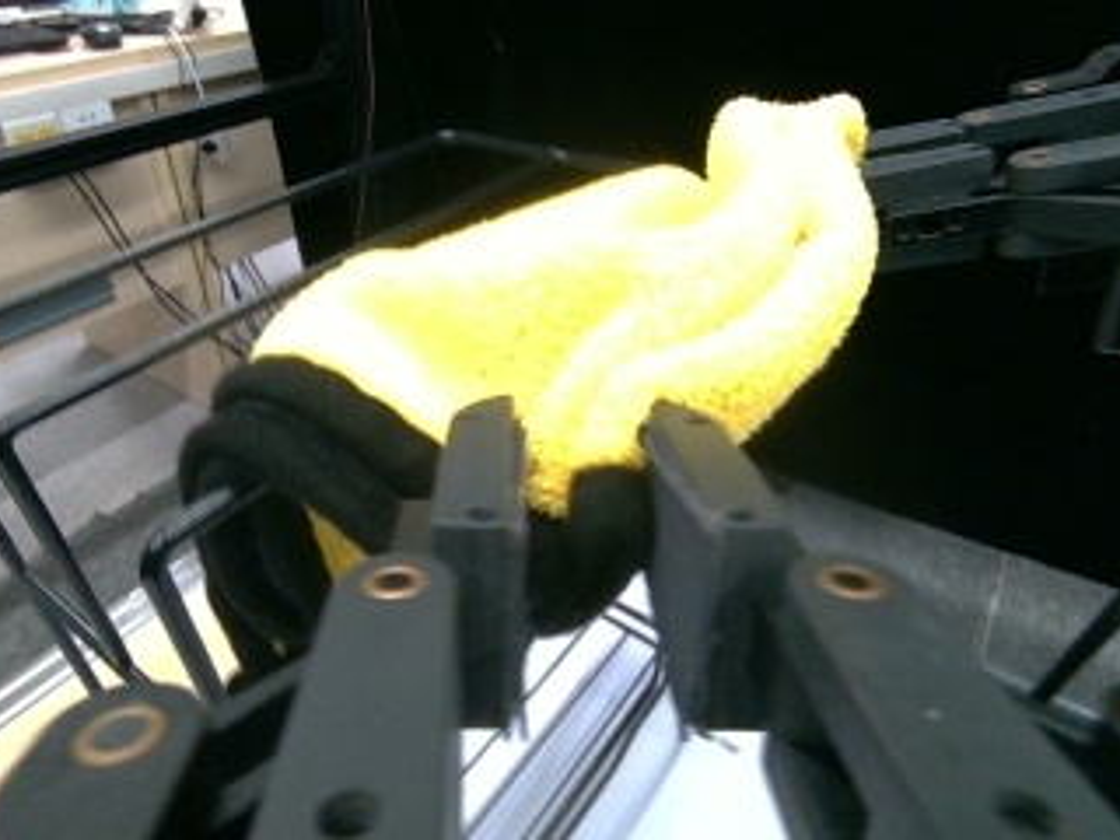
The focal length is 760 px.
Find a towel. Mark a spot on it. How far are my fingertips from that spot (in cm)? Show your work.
Where the fingertips would meet: at (566, 470), depth ≈ 11.4 cm
Towel: at (579, 334), depth ≈ 13.2 cm
Forward = object depth - fingertip depth = 13.2 - 11.4 = 1.8 cm
Right of the fingertips ≈ 0.4 cm
Down from the fingertips ≈ -2.2 cm
Distance = sqrt(forward^2 + right^2 + down^2) = sqrt(1.8^2 + 0.4^2 + (-2.2)^2) = 2.9 cm
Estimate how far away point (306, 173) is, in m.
1.27
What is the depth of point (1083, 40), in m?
0.79
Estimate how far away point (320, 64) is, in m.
1.20
